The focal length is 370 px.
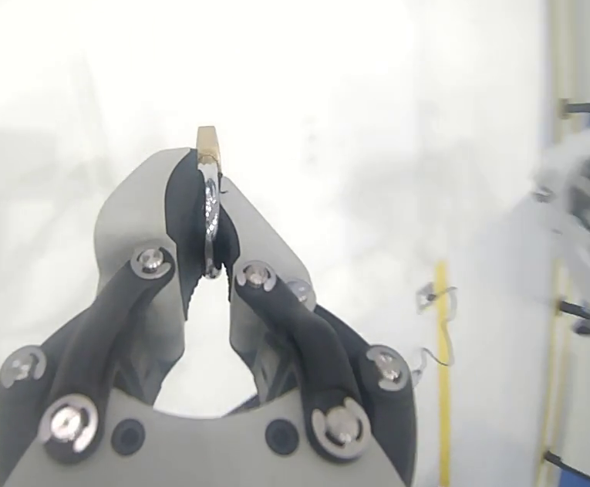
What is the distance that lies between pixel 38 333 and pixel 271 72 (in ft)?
0.723

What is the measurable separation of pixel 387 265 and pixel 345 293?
0.216ft

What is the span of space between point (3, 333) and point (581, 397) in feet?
13.889

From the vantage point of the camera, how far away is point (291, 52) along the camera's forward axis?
25.9 centimetres

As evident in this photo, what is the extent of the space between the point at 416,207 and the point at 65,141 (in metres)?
0.347

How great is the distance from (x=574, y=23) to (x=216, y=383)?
323.0cm

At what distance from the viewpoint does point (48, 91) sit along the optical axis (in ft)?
0.509

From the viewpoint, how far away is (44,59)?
0.493ft

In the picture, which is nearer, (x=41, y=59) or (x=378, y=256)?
(x=41, y=59)

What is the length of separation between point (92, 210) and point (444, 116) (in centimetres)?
38.0

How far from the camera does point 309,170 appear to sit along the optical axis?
0.968ft

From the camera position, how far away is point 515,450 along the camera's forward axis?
10.979 ft

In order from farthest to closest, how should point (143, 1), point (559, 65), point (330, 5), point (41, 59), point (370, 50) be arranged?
point (559, 65)
point (370, 50)
point (330, 5)
point (143, 1)
point (41, 59)

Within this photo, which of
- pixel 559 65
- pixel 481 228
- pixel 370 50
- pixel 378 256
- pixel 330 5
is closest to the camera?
pixel 330 5

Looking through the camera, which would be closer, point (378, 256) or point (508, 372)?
point (378, 256)

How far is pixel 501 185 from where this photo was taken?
0.575 m

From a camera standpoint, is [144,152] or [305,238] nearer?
[144,152]

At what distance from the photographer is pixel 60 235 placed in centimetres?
17.7

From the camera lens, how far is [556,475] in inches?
156.07

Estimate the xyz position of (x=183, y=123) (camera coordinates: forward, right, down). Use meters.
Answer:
(0.212, -0.067, -0.073)

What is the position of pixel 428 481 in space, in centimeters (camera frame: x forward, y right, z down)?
(225.8, 68.8, 124.8)

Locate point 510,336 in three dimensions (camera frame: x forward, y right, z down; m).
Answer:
(2.752, 1.361, 0.580)

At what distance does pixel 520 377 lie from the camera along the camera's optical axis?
307.2 centimetres
